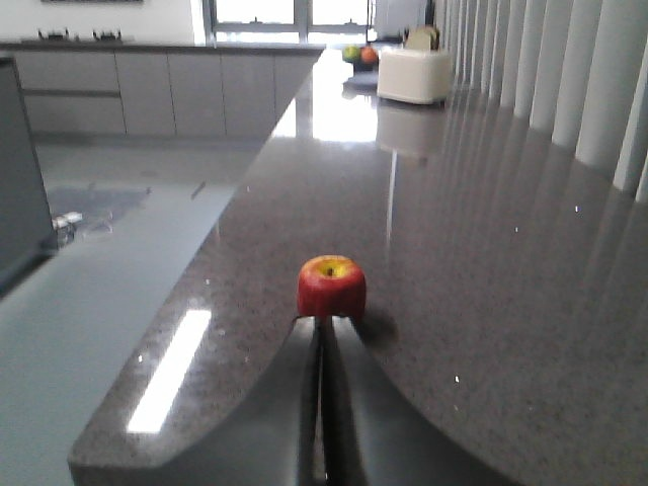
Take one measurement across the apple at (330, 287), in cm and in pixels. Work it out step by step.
True size: about 6.4 cm
Edge pixels: (297, 287), (366, 287)
Apparent size = 366 - 297 = 69 px
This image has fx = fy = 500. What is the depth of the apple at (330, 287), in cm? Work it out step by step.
Depth = focal length * true size / apparent size = 500 * 6.4 / 69 = 46.4 cm
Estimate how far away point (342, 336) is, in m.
0.115
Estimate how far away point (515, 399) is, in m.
0.403
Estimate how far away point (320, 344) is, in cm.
11.4
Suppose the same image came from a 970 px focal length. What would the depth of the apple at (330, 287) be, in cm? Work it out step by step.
Depth = focal length * true size / apparent size = 970 * 6.4 / 69 = 90.0 cm
